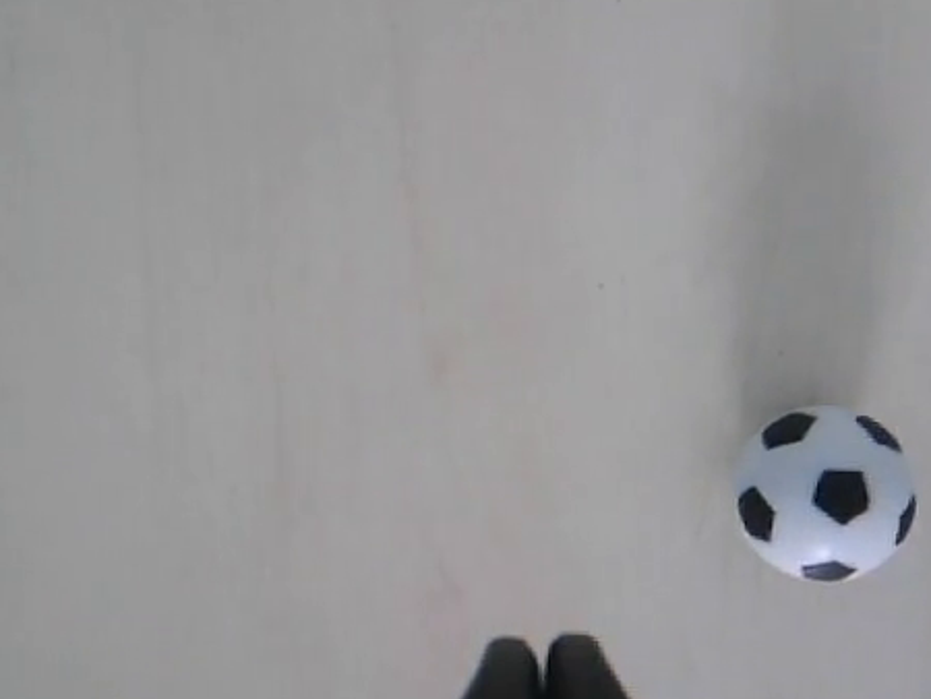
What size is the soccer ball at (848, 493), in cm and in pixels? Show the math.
Physical size ≈ 3.3 cm
Edges: (737, 493), (913, 493)
Size in the image = 913 - 737 = 176 px
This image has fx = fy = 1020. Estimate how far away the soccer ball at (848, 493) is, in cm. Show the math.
Distance from the camera = focal length · physical size / size in the image = 1020 · 3.3 / 176 = 19.1 cm
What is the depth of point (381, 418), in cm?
21.7
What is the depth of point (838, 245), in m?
0.218
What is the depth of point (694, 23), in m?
0.208
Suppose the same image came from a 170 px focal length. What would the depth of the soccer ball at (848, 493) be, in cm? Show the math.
Distance from the camera = focal length · physical size / size in the image = 170 · 3.3 / 176 = 3.2 cm
